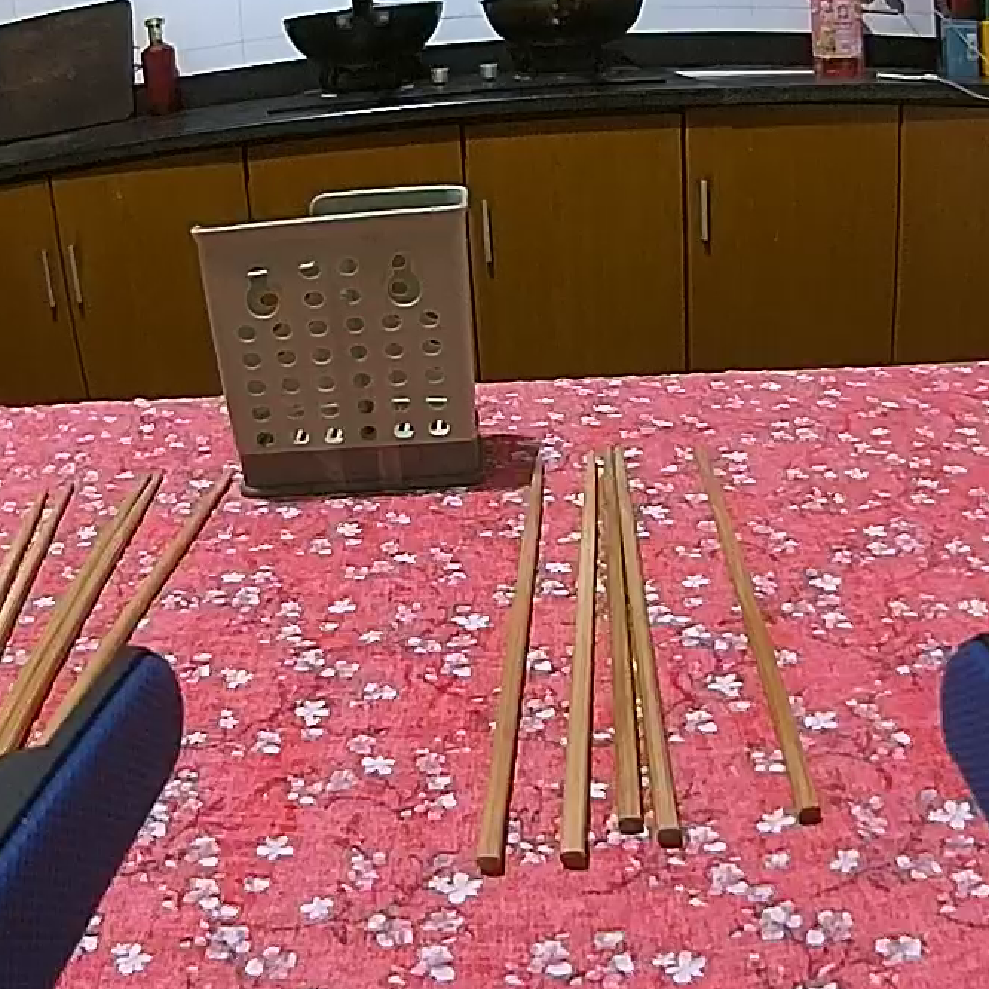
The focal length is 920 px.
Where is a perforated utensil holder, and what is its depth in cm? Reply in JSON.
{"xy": [346, 311], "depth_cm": 43.5}
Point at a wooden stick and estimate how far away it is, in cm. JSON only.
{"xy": [717, 498], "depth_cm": 44.1}
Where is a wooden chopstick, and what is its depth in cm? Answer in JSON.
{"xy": [585, 551], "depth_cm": 39.7}
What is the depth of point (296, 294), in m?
0.429
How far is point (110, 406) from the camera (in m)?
0.592
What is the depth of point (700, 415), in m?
0.552
